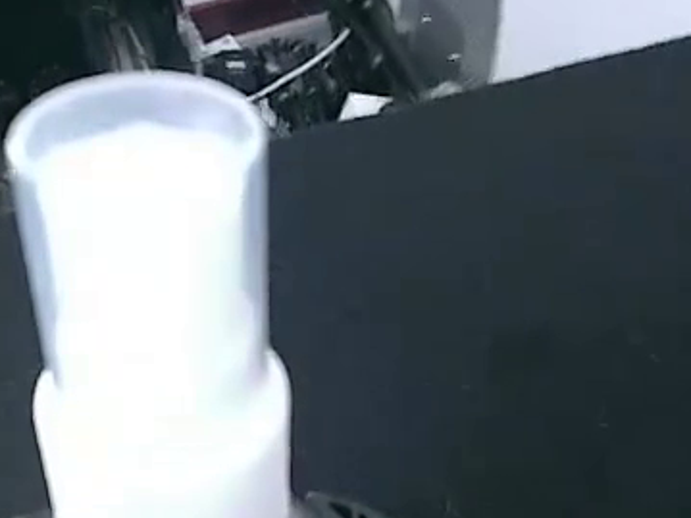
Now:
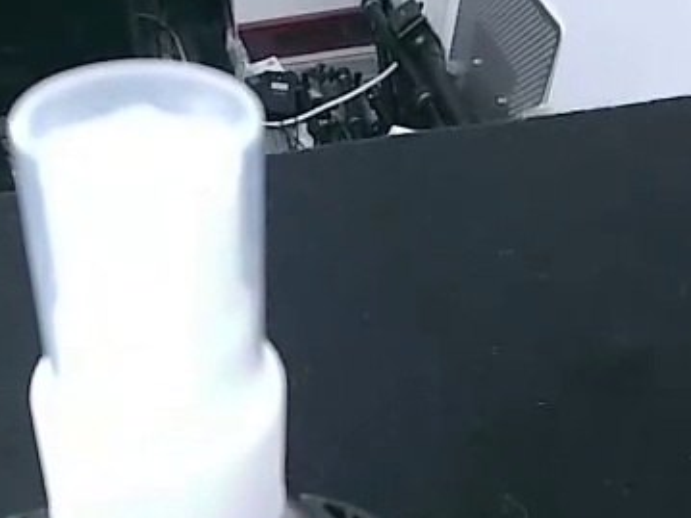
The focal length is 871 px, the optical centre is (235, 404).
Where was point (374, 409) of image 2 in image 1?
[312, 403]
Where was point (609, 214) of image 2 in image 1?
[524, 196]
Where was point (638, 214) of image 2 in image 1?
[551, 193]
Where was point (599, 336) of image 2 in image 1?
[519, 314]
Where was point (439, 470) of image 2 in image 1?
[376, 457]
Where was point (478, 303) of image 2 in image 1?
[405, 292]
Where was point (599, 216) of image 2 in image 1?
[515, 198]
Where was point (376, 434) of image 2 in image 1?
[315, 427]
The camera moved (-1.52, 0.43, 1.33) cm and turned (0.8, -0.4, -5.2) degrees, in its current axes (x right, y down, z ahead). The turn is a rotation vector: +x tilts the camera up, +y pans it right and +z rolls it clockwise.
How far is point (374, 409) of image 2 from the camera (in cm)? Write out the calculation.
Match in image 1: (312, 403)
Lens distortion: small
Corrected for the turn = (312, 403) rotated by (-0.8, 0.4, 5.2) degrees = (317, 422)
Parallax in x = 317 - 374 = -57 px
Pixels from centre = 317 - 235 = 82 px
Depth = (focal length × move right - pixels from centre × move ahead) / parallax = (871 × (-1.52) - 82 × 1.33) / (-57) = (-1323.92 - 109.06) / (-57) = -1432.98 / (-57) = 25.1 cm
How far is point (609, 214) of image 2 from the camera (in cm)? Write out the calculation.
Match in image 1: (524, 196)
Lens distortion: small
Corrected for the turn = (524, 196) rotated by (-0.8, 0.4, 5.2) degrees = (547, 236)
Parallax in x = 547 - 609 = -62 px
Pixels from centre = 547 - 235 = 312 px
Depth = (focal length × move right - pixels from centre × move ahead) / parallax = (871 × (-1.52) - 312 × 1.33) / (-62) = (-1323.92 - 414.96) / (-62) = -1738.88 / (-62) = 28.0 cm
